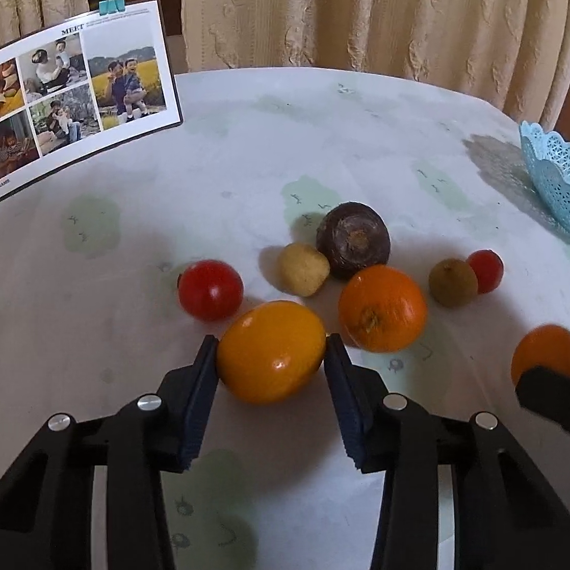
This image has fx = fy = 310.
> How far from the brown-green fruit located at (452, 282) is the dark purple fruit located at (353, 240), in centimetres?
5.9 cm
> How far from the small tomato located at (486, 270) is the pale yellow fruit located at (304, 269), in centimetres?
10.9 cm
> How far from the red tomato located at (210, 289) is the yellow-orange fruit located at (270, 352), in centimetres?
4.5 cm
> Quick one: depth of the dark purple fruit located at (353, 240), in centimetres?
15.8 cm
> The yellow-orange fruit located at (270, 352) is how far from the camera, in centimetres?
10.3 cm
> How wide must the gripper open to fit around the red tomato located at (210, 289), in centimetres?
3.0 cm
